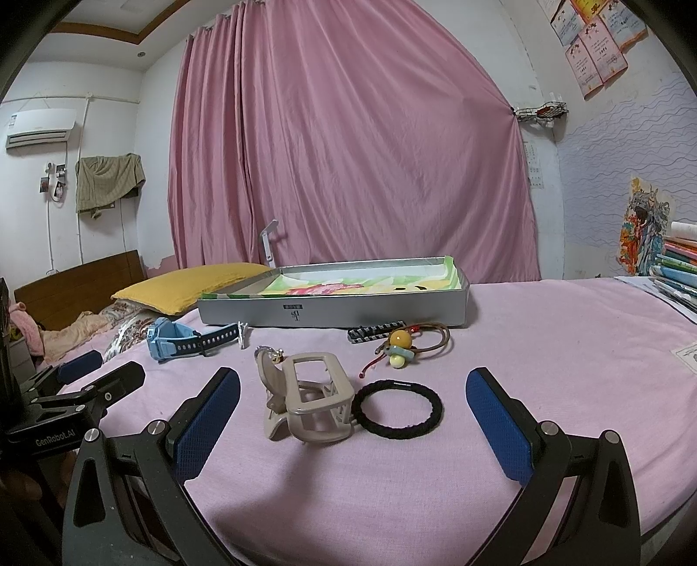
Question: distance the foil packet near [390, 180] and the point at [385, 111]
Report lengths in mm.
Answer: foil packet not visible

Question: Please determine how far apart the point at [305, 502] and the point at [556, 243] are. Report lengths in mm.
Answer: 1643

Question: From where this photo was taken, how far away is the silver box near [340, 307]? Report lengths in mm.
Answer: 269

